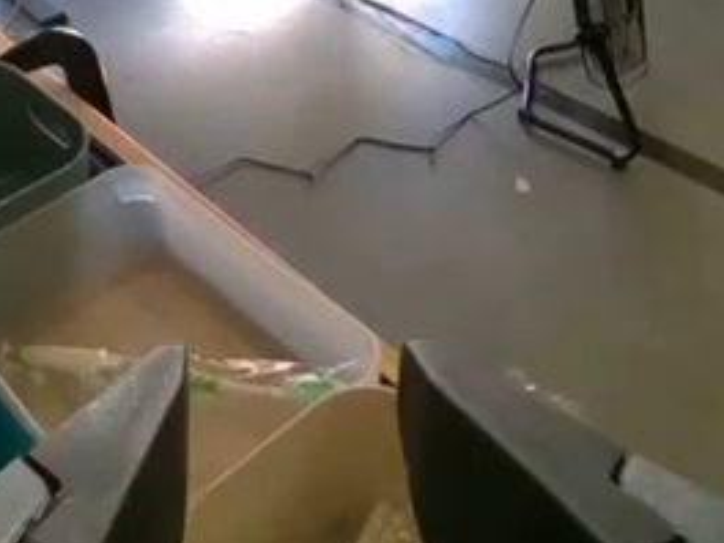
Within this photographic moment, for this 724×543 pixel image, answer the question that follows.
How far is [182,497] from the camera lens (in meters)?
0.092

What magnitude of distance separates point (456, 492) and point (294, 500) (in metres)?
0.255

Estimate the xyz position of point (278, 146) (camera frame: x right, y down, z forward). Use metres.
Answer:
(-0.193, -0.284, 1.997)

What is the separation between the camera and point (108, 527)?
61 mm

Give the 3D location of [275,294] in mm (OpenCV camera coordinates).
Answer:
(-40, 10, 397)

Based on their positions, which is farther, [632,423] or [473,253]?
[473,253]

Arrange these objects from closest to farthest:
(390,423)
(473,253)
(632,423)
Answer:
(390,423) < (632,423) < (473,253)

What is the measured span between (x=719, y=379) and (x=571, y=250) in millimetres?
349

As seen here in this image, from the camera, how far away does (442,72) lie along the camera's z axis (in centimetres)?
218.2

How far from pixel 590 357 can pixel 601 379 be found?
1.82 inches

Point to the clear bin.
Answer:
(149, 333)

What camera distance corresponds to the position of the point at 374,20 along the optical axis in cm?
238.2

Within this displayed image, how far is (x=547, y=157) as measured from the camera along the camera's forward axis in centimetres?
194.4

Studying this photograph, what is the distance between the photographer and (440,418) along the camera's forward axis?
9.3 centimetres

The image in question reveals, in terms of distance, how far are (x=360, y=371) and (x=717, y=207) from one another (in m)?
1.621

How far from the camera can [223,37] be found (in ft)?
7.722

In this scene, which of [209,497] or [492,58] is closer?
[209,497]

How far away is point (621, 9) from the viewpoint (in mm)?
1762
